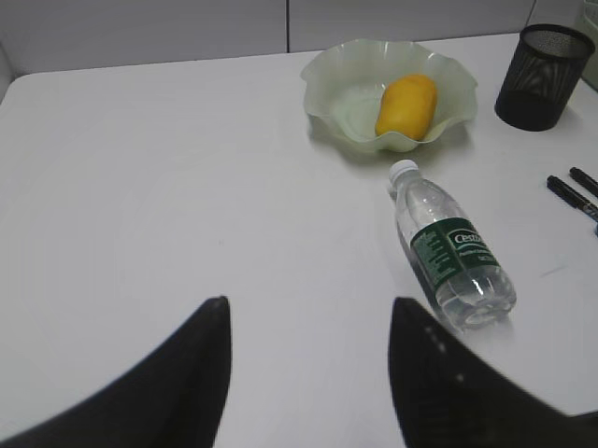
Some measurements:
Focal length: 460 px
The spot at pixel x=570, y=170 is less than 0.23 m from camera, true?
a. Yes
b. No

b

The bottle at pixel x=453, y=252 — depth?
a. 0.381 m
b. 0.217 m

a

quick check: the spot at pixel x=114, y=155 or the spot at pixel x=270, y=280 closer to cam?
a. the spot at pixel x=270, y=280
b. the spot at pixel x=114, y=155

a

